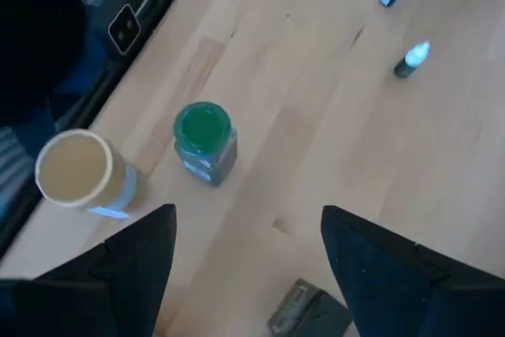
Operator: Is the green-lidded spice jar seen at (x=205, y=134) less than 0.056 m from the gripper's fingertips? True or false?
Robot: false
